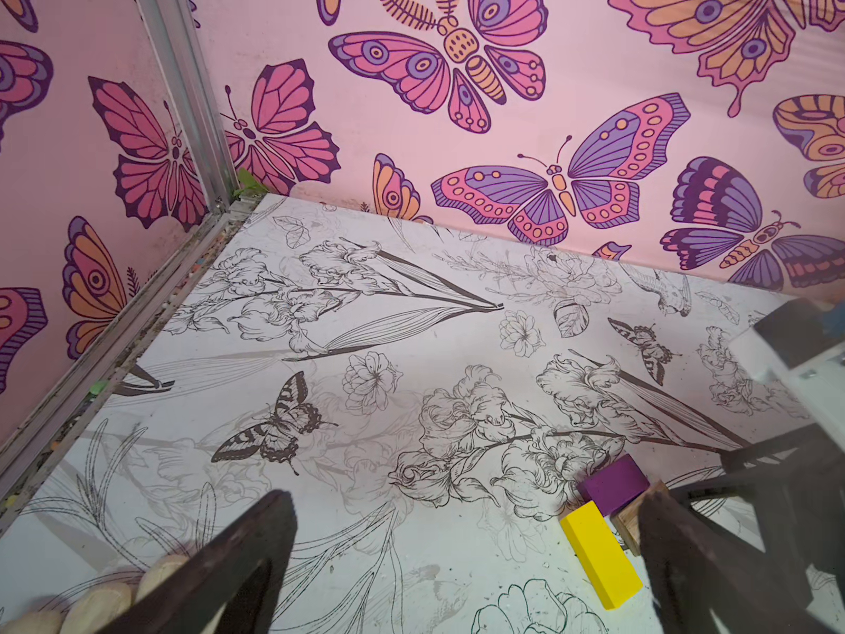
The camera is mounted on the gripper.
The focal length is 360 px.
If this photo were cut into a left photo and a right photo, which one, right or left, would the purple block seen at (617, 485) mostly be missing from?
left
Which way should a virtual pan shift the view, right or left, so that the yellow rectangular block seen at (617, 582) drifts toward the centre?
right
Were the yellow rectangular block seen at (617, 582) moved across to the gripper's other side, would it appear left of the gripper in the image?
yes
